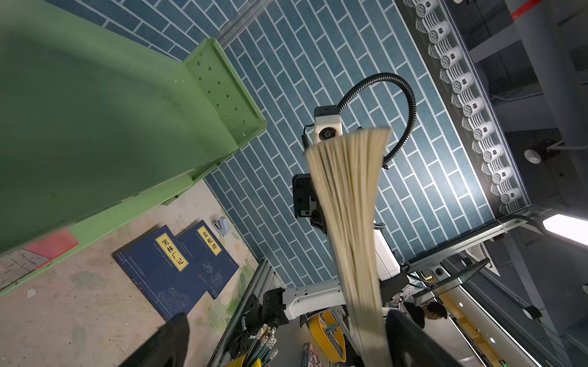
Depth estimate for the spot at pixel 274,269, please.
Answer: 91.9 cm
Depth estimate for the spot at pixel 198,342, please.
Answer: 46.7 cm
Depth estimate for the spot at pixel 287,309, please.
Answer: 53.0 cm
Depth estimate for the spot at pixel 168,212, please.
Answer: 57.3 cm
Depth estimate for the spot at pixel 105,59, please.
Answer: 24.0 cm
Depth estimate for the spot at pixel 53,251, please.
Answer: 23.2 cm
